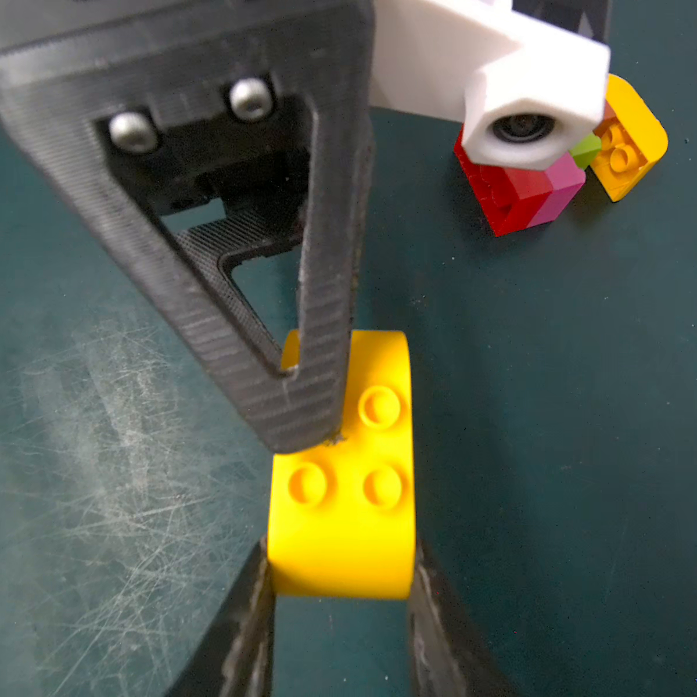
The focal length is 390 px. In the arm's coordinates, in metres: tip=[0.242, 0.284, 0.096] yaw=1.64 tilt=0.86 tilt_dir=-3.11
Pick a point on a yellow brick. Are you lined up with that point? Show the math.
Yellow brick: pixel (344, 514)
Going straight down, the gripper lands at: (329, 566)
Error right in the picture ≈ 0.003 m
Error up in the picture ≈ 0.011 m
Picture right, in the arm's axes = (cos(yaw), sin(yaw)) = (cos(1.64), sin(1.64)) = (-0.069, 0.998)
Picture up, in the arm's axes = (-sin(yaw), cos(yaw)) = (-0.998, -0.069)
Move = error right · picture right + error up · picture up = 0.003 · (-0.069, 0.998) + 0.011 · (-0.998, -0.069) = (-0.011, 0.002) m
Goal = tip + move = (0.242, 0.284) + (-0.011, 0.002) = (0.231, 0.286) m
Distance to move = √((-0.011)² + 0.002²) = 0.011 m
Lined up (within 0.02 m)? 0.011 < 0.02, so yes
